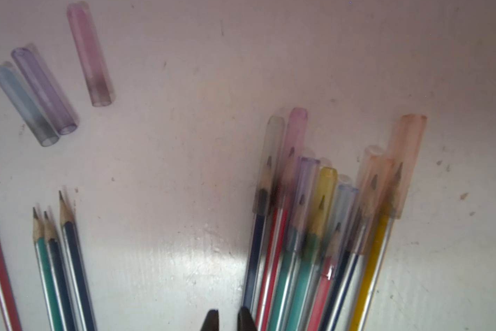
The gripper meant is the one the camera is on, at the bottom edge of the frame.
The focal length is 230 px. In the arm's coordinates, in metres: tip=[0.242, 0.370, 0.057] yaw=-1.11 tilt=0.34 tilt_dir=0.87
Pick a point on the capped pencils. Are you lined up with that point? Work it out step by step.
Capped pencils: pixel (310, 257)
Where the gripper would land: (233, 318)
Error right in the picture: about 0.038 m
Error up in the picture: about 0.008 m
Picture right, in the arm's axes = (cos(yaw), sin(yaw)) = (cos(-1.11), sin(-1.11)) = (0.445, -0.896)
Picture up, in the arm's axes = (-sin(yaw), cos(yaw)) = (0.896, 0.445)
Move = error right * picture right + error up * picture up = 0.038 * (0.445, -0.896) + 0.008 * (0.896, 0.445) = (0.024, -0.030) m
Target = tip + move = (0.242, 0.370) + (0.024, -0.030) = (0.266, 0.340) m
Length of the move = sqrt(0.024^2 + (-0.030)^2) = 0.038 m
Lined up (within 0.02 m)? 0.038 >= 0.02, so no
